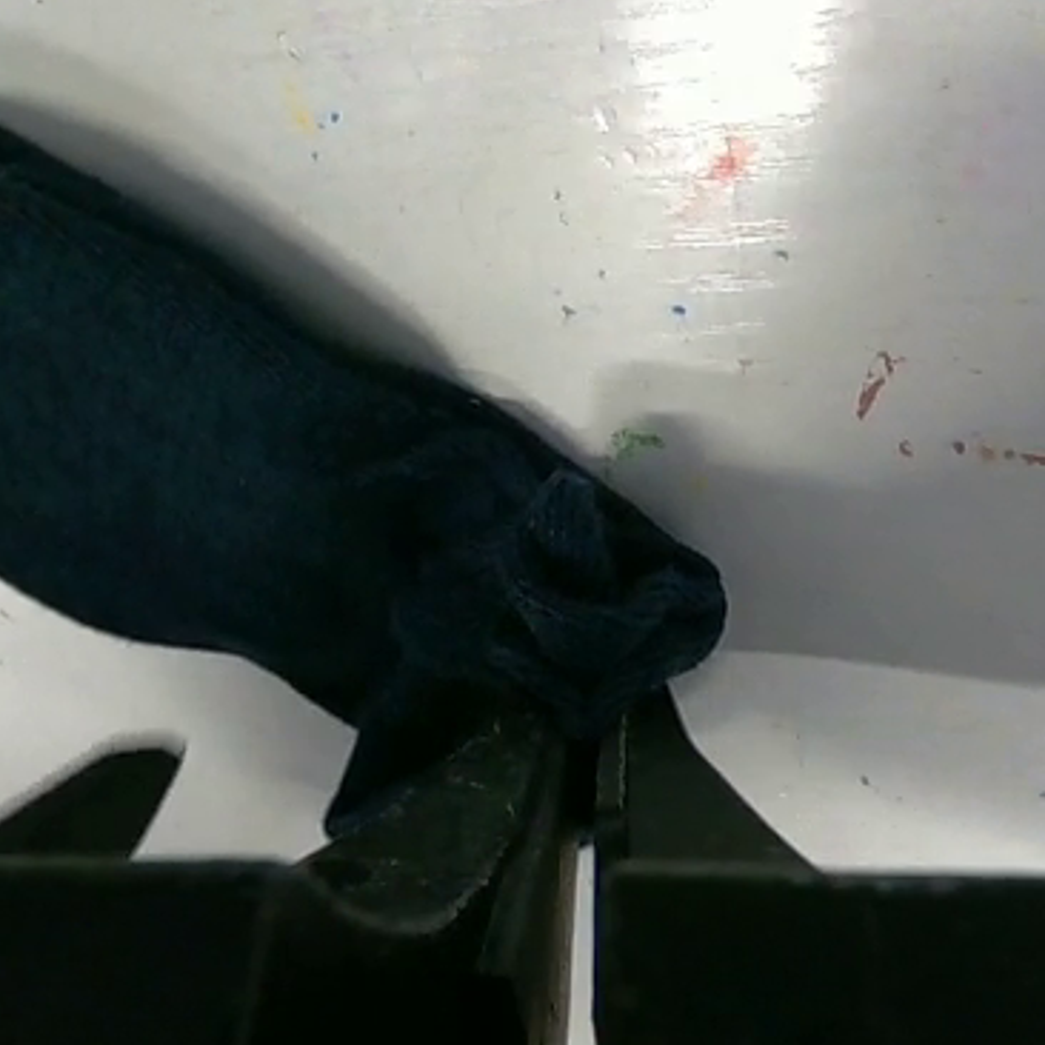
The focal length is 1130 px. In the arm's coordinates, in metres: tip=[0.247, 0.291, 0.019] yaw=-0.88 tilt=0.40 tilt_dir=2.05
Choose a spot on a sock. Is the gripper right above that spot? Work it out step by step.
Sock: at (4, 355)
Going straight down, the gripper lands at: (627, 616)
Offset right in the image ≈ -0.081 m
Offset up in the image ≈ 0.032 m
Image right, in the arm's axes = (cos(yaw), sin(yaw)) = (cos(-0.88), sin(-0.88)) = (0.637, -0.771)
Image up, in the arm's axes = (-sin(yaw), cos(yaw)) = (0.771, 0.637)
Move = offset right * image right + offset up * image up = -0.081 * (0.637, -0.771) + 0.032 * (0.771, 0.637) = (-0.027, 0.083) m
Goal = tip + move = (0.247, 0.291) + (-0.027, 0.083) = (0.220, 0.374) m
Distance to move = sqrt((-0.027)^2 + 0.083^2) = 0.087 m
Lined up (within 0.02 m)? 0.087 >= 0.02, so no
